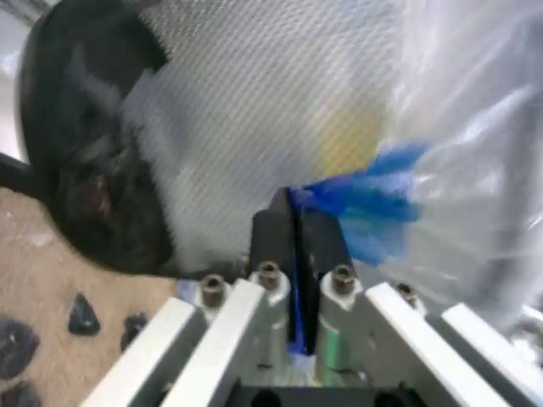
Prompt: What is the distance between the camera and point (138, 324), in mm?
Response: 564mm

